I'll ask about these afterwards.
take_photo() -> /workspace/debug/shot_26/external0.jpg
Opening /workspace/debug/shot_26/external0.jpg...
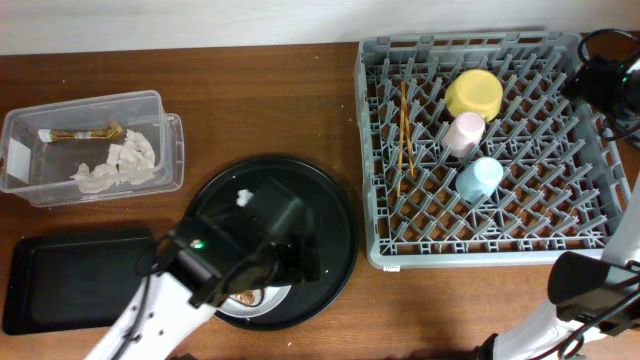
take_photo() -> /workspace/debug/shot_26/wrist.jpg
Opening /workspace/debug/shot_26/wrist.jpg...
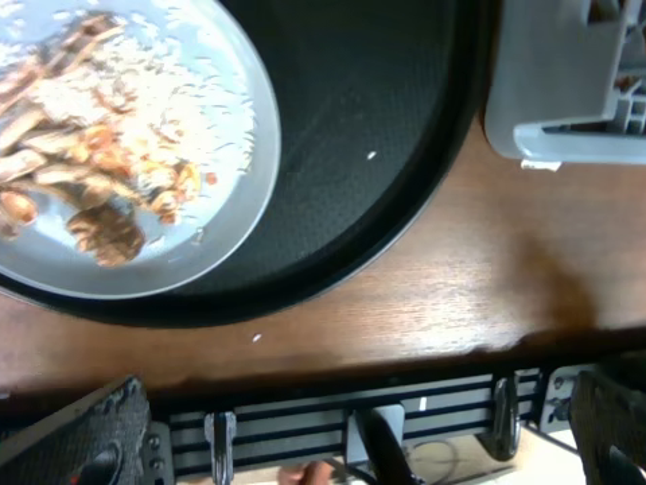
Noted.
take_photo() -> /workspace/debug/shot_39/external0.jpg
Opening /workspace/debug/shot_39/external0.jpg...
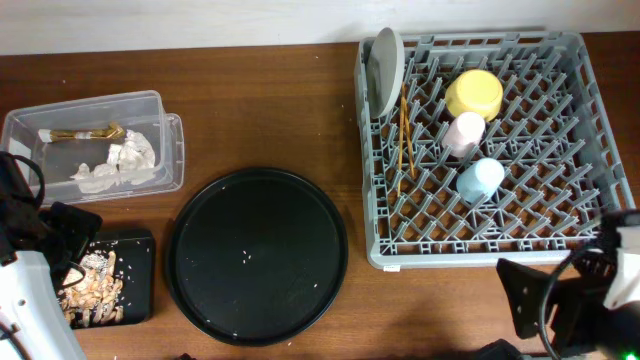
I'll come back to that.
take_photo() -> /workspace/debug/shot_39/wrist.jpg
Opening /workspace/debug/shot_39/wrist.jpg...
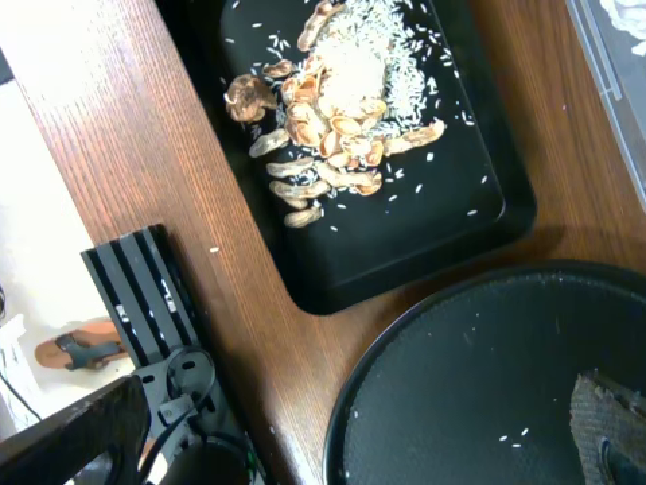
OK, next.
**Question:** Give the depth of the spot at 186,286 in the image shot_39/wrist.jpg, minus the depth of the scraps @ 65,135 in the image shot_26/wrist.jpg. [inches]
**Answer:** 4.5 in.

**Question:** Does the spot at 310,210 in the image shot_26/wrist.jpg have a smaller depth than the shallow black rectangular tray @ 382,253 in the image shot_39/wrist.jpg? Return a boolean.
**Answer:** True

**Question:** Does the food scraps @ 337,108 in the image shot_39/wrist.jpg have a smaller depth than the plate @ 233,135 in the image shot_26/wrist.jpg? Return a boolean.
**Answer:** False

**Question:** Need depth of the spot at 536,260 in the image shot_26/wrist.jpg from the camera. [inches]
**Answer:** 13.5 in.

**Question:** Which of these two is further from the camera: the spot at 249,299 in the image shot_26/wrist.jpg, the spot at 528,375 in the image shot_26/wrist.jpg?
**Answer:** The spot at 528,375 in the image shot_26/wrist.jpg.

